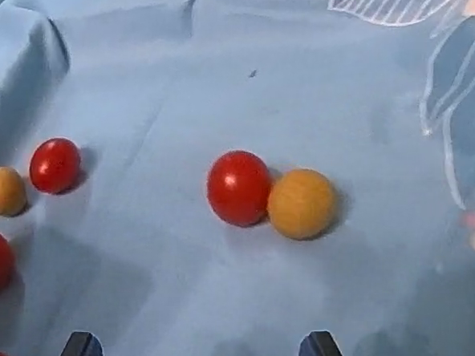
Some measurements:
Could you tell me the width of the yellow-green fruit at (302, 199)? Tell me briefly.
Approximately 1 in.
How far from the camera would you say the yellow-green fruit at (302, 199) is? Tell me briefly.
Estimated at 7 in.
